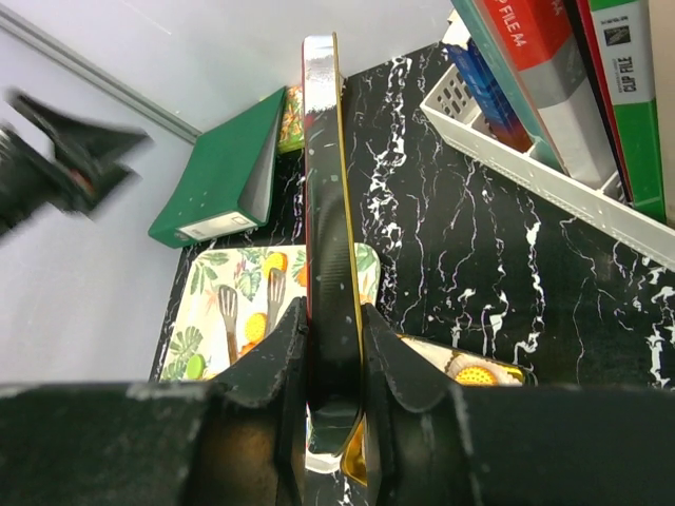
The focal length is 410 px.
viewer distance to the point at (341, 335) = 11.1 centimetres.
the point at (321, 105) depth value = 15.5 centimetres.
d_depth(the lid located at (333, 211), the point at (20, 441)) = 9.8 centimetres.
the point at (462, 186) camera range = 54.3 centimetres.
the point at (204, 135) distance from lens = 96.9 centimetres.
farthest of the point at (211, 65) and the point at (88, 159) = The point at (211, 65).
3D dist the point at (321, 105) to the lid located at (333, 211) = 5.0 centimetres.
